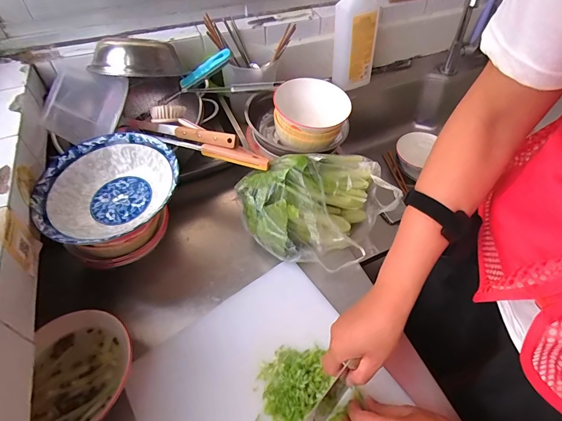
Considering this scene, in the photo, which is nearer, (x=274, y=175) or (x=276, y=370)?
(x=276, y=370)

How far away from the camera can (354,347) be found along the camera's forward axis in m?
0.386

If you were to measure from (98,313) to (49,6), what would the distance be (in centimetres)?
61.5

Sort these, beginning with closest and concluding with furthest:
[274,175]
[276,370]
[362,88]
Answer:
[276,370]
[274,175]
[362,88]

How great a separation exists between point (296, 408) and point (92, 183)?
0.453 meters

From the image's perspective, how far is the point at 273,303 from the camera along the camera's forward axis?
1.869 ft

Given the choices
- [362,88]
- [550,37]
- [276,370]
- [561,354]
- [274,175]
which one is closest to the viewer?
[550,37]

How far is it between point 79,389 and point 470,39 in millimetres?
1212

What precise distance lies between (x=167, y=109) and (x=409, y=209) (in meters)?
0.465

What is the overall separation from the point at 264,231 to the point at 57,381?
330mm

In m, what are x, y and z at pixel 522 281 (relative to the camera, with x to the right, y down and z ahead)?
(0.215, 0.063, 0.286)

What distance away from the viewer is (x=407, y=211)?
1.294 ft

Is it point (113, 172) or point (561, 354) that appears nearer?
point (561, 354)

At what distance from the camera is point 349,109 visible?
0.630m

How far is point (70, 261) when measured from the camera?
59.9 cm

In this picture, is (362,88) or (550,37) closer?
(550,37)

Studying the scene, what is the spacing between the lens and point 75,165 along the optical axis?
54.8cm

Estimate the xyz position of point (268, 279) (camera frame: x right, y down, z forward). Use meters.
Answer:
(-0.019, 0.116, 0.575)

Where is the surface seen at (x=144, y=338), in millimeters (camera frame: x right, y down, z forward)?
(-219, 207, 575)

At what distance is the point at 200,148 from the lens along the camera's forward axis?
602 mm

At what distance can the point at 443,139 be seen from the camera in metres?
0.372

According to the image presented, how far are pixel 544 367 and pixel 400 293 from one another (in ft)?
0.451

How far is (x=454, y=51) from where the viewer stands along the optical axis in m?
0.907
